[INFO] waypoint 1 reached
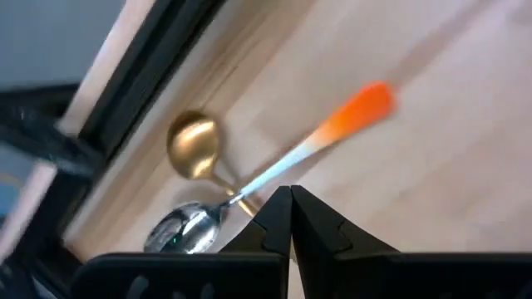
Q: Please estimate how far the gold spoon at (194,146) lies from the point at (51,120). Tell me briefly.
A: 0.084 m
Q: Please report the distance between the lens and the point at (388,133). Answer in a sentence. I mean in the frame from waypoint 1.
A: The depth is 0.134 m.
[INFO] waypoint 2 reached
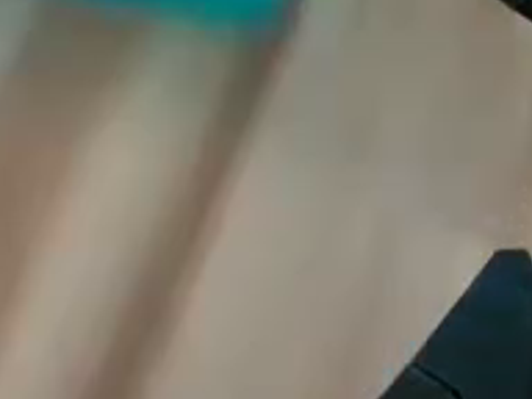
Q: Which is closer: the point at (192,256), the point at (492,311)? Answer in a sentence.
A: The closer one is the point at (492,311).
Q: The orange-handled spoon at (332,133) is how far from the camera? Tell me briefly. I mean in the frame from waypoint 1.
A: Looks like 0.139 m.
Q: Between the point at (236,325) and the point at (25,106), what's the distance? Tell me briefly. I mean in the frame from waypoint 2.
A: roughly 0.102 m
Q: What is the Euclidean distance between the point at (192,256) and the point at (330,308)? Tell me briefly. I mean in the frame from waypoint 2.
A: Straight line: 0.046 m.
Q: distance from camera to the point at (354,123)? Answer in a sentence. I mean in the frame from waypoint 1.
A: I'd estimate 0.136 m.
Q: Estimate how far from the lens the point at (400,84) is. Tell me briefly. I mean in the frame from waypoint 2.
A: Approximately 0.311 m.
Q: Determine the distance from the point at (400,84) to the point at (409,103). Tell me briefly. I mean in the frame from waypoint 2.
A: Best guess: 0.008 m.
